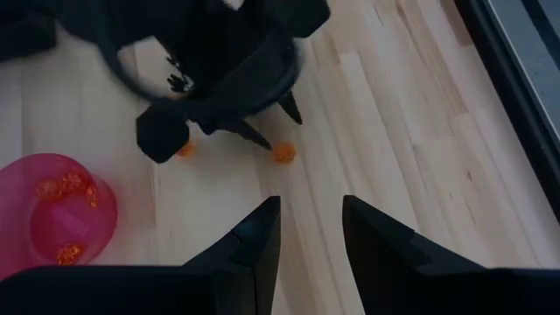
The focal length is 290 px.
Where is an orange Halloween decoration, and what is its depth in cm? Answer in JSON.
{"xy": [284, 150], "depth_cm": 30.5}
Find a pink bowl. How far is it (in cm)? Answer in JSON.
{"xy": [57, 200], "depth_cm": 29.8}
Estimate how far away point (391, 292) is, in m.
0.07
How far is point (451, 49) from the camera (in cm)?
33.1
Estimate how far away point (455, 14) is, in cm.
34.3
